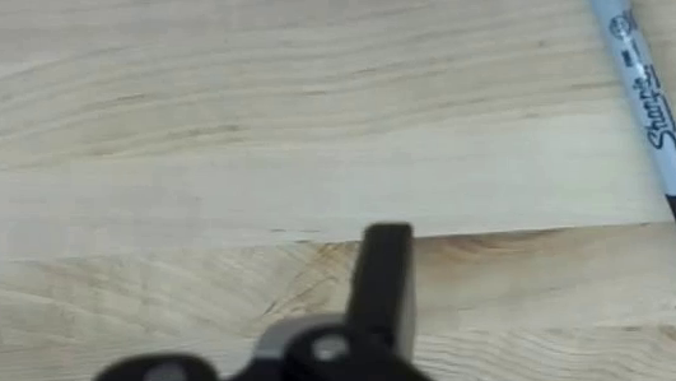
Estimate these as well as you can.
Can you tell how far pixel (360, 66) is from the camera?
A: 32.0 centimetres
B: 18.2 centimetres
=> A
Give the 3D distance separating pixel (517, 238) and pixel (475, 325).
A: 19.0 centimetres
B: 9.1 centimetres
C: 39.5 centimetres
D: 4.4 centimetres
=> D
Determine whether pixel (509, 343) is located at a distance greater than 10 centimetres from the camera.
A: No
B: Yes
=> B
